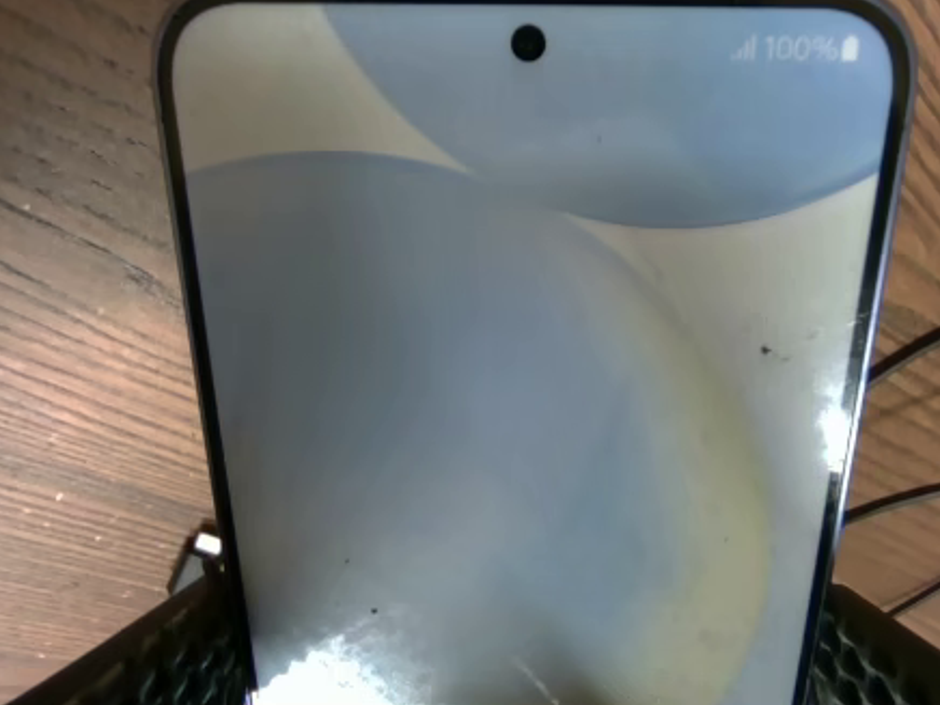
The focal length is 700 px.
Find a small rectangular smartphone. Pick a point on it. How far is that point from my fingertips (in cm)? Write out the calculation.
Where the fingertips would meet: pixel (529, 615), depth ≈ 9.5 cm
Small rectangular smartphone: pixel (531, 192), depth ≈ 7.1 cm
Ahead = object depth - fingertip depth = 7.1 - 9.5 = -2.4 cm
Right of the fingertips ≈ 0.0 cm
Down from the fingertips ≈ -5.1 cm
Total distance = √(ahead² + right² + down²) = √((-2.4)² + 0.0² + (-5.1)²) = 5.6 cm
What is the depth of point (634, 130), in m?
0.069
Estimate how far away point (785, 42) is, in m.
0.066
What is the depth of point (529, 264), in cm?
7.3
